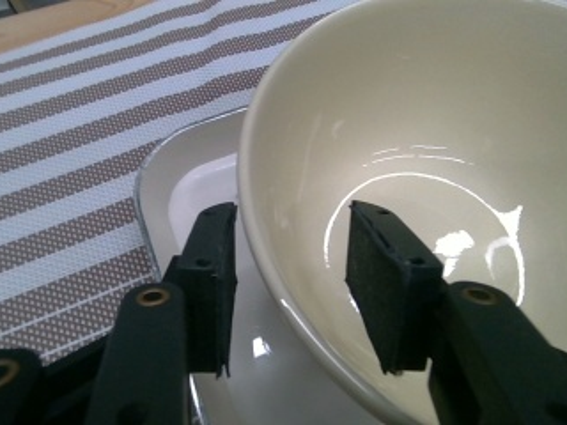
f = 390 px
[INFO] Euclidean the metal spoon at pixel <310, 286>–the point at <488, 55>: Not found
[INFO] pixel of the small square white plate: <170, 177>
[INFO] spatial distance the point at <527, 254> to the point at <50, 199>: 7.0 inches
